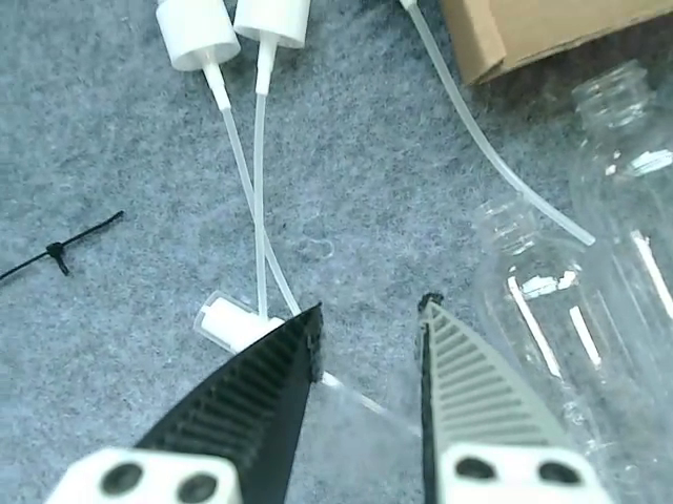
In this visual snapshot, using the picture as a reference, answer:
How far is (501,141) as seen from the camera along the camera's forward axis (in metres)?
0.161

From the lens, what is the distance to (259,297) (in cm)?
18.6

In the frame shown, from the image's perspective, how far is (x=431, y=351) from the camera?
0.110 meters

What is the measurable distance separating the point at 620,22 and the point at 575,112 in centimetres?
4.5

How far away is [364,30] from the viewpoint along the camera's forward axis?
0.158 metres

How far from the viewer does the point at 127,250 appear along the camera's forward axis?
7.46 inches

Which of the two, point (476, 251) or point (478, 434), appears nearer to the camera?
point (478, 434)

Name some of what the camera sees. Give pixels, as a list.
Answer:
- cable tie (58, 253)

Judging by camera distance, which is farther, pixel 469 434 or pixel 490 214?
pixel 490 214

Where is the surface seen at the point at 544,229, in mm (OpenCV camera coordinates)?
(73, -8, 167)

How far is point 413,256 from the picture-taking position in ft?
0.574

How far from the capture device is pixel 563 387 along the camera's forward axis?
18.1 centimetres

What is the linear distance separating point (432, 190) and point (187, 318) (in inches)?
4.31

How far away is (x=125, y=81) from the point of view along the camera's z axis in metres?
0.173

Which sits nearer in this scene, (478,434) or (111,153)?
(478,434)

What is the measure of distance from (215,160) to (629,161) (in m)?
0.143

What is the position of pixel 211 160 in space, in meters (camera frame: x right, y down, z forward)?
(-0.046, -0.034, 0.176)
